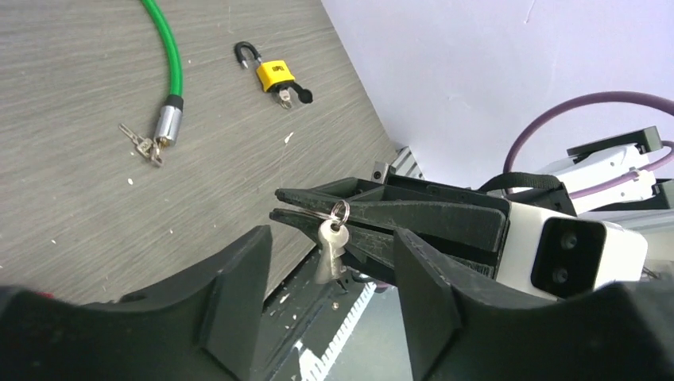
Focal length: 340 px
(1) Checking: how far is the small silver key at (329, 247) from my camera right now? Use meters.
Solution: 0.183 meters
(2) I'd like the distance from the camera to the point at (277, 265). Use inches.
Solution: 17.3 inches
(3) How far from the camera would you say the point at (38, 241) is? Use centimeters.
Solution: 26.9 centimeters
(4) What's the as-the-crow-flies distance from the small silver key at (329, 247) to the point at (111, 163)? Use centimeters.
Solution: 25.9 centimeters
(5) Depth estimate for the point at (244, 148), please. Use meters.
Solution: 0.448 meters
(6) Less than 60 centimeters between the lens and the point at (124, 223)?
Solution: yep
